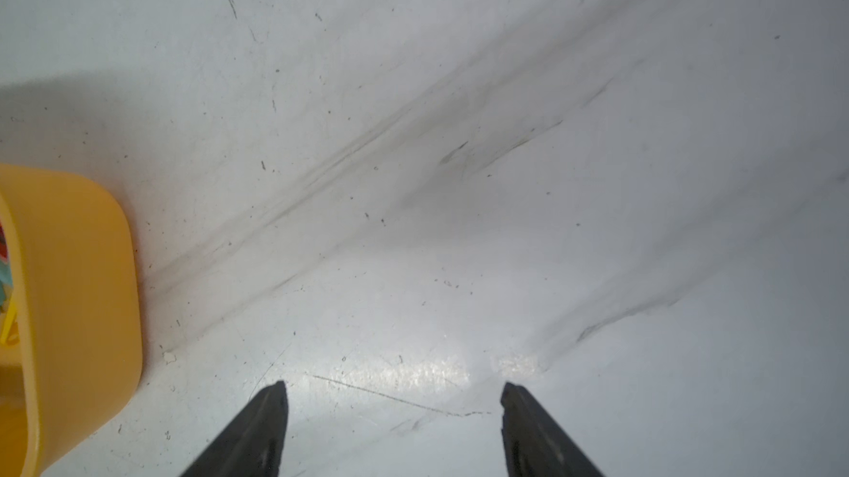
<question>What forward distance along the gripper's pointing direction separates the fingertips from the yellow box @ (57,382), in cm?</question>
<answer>Approx. 3.6 cm.</answer>
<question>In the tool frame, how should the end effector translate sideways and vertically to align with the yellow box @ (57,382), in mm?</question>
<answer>155 mm to the left, then 39 mm down.</answer>
